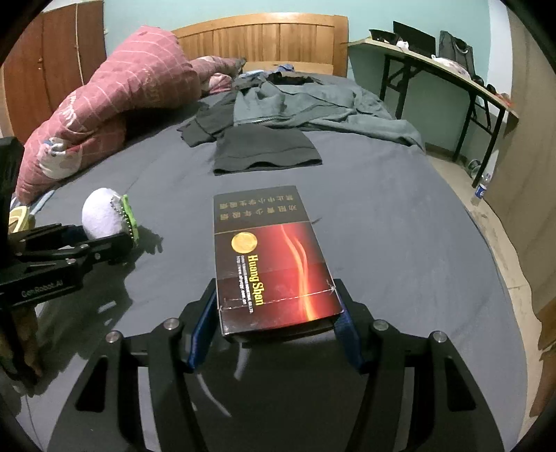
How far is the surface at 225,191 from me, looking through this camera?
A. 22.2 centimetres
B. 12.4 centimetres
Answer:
A
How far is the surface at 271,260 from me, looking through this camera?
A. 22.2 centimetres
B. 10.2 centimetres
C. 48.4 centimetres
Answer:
B
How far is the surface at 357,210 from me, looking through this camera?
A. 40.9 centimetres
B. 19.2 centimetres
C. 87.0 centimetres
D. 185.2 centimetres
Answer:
B
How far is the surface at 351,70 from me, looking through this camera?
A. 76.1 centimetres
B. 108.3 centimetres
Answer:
B
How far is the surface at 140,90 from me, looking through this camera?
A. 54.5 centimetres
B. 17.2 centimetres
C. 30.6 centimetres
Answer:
C
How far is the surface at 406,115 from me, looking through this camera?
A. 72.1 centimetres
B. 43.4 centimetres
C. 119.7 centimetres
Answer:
C
